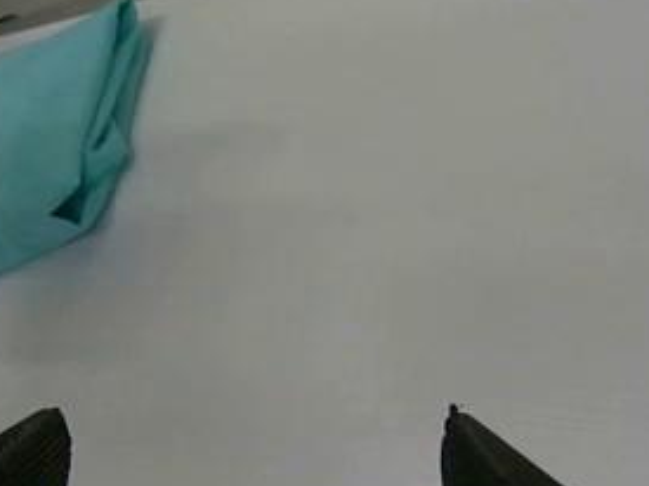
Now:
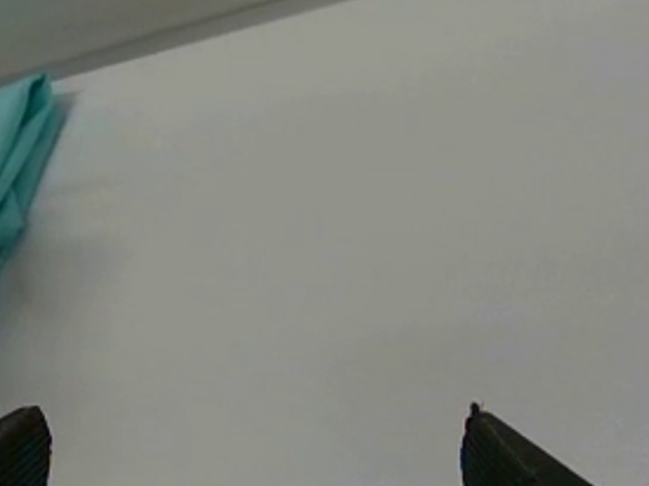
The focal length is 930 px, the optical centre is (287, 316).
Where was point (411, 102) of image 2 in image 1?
[529, 34]
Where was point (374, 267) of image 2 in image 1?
[482, 217]
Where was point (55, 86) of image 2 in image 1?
[143, 7]
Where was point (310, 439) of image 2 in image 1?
[408, 401]
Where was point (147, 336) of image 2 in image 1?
[237, 280]
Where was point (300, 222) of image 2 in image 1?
[403, 165]
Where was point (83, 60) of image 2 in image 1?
out of view
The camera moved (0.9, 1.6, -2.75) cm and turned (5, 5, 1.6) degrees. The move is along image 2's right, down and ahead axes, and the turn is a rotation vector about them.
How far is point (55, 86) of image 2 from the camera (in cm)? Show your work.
In image 1: (143, 7)
Lens distortion: small
Without the rotation = (143, 7) rotated by (-5, -5, -1.6) degrees = (56, 95)
Shift in y = 95 - 86 = 9 px, too small to triangulate
Depth: about 77.1 cm
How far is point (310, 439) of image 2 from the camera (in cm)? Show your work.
In image 1: (408, 401)
Lens distortion: small
Without the rotation = (408, 401) rotated by (-5, -5, -1.6) degrees = (331, 480)
Shift in y = 480 - 439 = 41 px
Pixels from centre = 480 - 316 = 164 px
Depth = (focal length * move down - pixels from centre * move ahead) / shift = (930 * 1.6 - 164 * (-2.75)) / 41 = (1488 - (-451)) / 41 = 1939 / 41 = 47.3 cm
